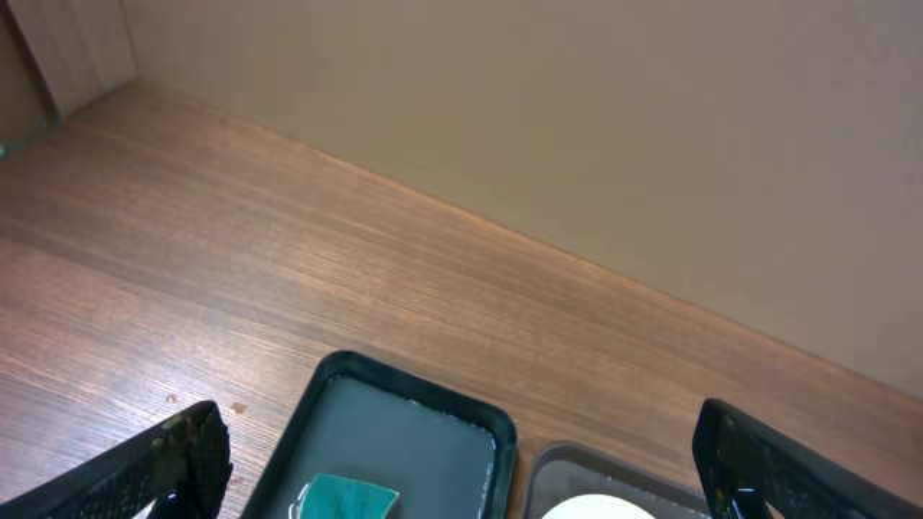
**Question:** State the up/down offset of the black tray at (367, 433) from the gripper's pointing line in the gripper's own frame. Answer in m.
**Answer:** down by 0.250 metres

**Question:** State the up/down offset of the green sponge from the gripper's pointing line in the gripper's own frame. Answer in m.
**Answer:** down by 0.246 metres

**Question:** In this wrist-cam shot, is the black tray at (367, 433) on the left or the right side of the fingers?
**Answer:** left

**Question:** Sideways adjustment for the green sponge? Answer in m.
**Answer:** left by 0.091 metres

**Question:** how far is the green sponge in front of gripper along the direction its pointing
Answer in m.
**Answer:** 0.167 metres

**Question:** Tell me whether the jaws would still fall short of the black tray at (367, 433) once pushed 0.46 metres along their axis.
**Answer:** no

